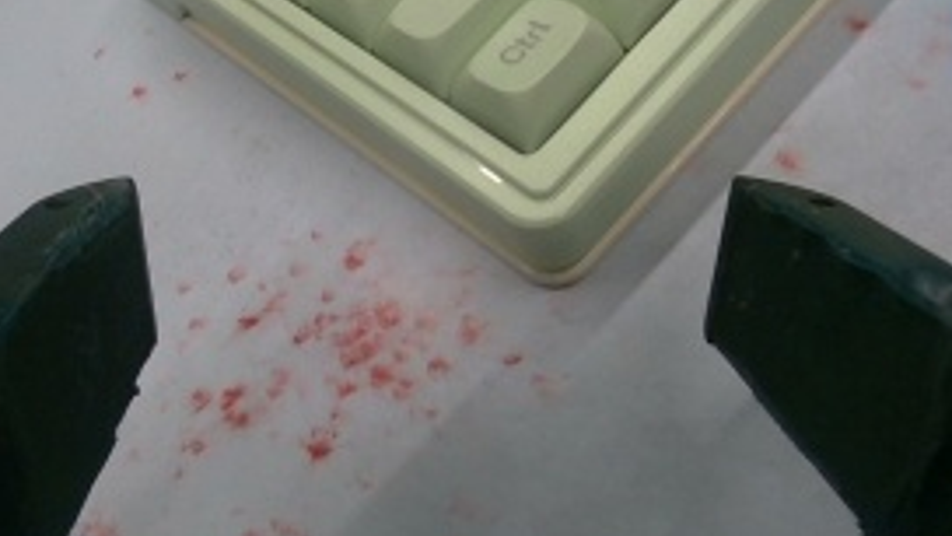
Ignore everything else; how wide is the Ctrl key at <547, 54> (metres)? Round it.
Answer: 0.02
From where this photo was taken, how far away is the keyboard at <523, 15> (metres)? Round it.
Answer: 0.12
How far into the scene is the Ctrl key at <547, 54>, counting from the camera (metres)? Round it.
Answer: 0.11
